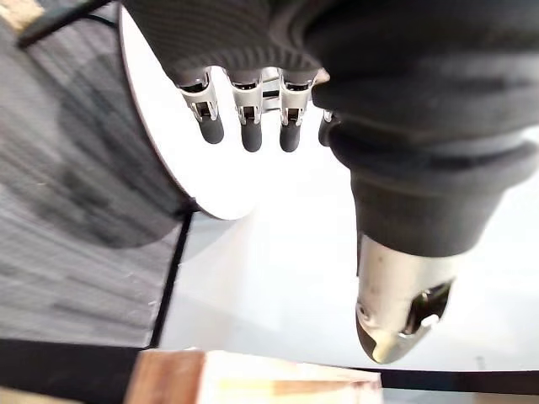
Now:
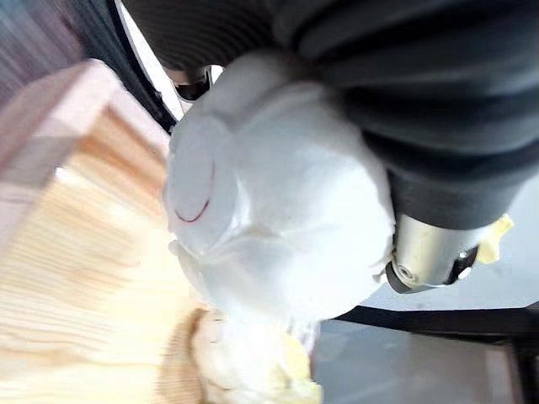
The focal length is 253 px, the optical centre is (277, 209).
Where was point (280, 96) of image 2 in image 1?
out of view
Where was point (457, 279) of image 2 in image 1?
on the gripper
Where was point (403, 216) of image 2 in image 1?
moved
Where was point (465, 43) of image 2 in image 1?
on the gripper
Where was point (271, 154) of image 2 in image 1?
out of view
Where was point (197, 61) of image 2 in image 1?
on the gripper
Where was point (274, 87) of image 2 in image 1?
out of view
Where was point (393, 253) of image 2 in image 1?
moved
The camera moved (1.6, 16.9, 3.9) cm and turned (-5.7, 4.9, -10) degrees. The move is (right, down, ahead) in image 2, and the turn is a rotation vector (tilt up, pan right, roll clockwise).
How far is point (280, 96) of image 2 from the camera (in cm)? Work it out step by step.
Same point in image 1: out of view, so can't triangulate
Depth ≈ 6.3 cm
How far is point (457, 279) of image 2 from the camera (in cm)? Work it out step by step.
Same point in image 1: it moves with the camera, so can't triangulate
Depth ≈ 8.7 cm
